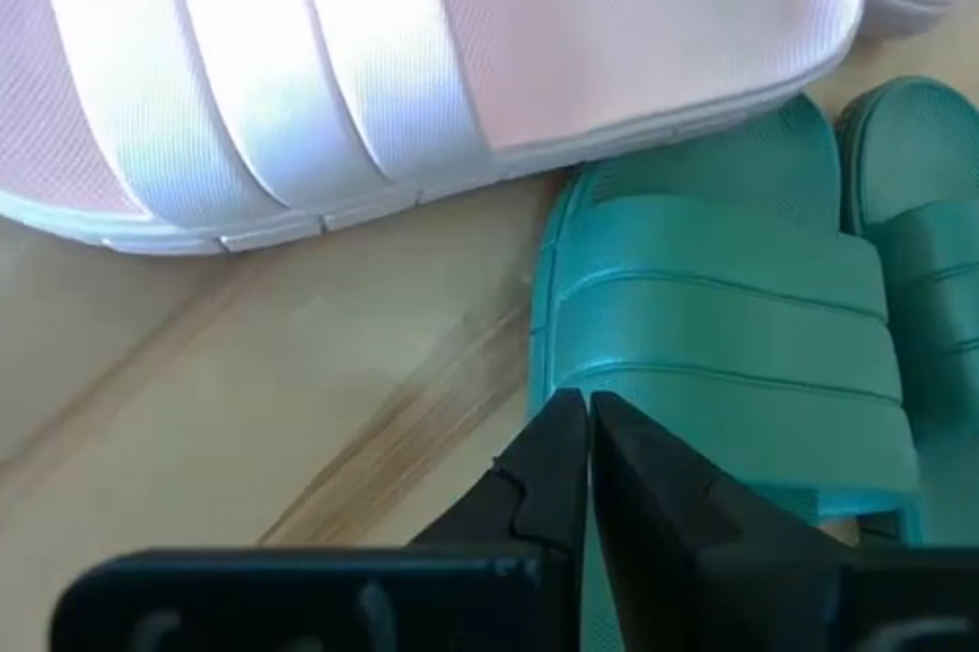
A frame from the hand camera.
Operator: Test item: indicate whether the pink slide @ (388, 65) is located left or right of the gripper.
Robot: left
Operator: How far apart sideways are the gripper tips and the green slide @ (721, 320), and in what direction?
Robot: right 39 mm
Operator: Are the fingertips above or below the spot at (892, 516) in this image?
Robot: above
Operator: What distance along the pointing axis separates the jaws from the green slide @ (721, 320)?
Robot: roughly 55 mm
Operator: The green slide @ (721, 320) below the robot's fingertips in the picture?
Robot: no
